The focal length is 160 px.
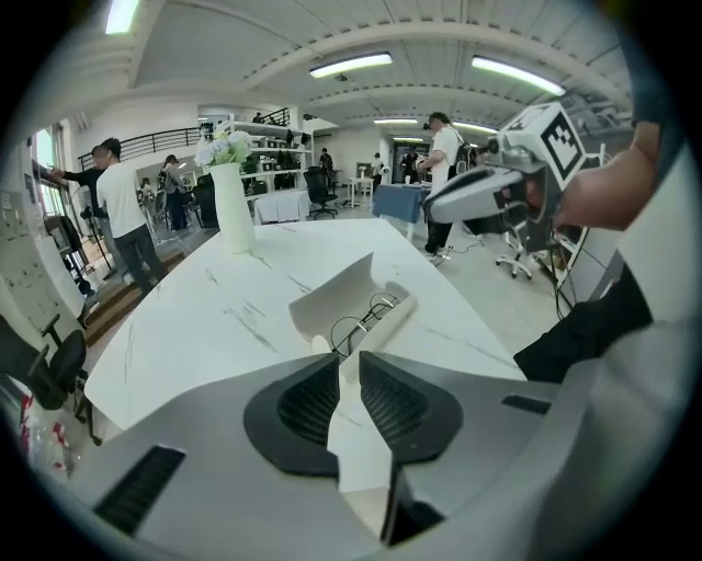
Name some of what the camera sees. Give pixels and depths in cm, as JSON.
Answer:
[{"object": "case", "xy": [352, 307], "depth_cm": 24.5}]

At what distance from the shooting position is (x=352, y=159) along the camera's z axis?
14.790ft

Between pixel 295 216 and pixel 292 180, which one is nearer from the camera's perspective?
pixel 295 216

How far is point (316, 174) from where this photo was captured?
317.2 cm

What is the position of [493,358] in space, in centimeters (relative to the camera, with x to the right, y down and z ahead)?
(19.4, 11.2, 16.5)

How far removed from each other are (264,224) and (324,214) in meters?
1.796

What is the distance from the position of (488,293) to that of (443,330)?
1.808 meters

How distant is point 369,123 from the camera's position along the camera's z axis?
3.763 metres

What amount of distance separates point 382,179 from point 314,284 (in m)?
4.904

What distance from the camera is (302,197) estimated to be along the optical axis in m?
2.148

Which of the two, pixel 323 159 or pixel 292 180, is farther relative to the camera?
pixel 323 159

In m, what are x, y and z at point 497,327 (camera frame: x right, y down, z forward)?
(1.261, 0.436, 1.081)

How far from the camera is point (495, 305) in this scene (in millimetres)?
1285

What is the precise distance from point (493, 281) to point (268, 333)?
2.290m

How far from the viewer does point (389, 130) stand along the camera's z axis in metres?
3.972

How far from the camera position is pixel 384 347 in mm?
196

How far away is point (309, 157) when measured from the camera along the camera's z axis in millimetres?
3523

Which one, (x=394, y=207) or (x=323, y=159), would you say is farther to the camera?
(x=323, y=159)
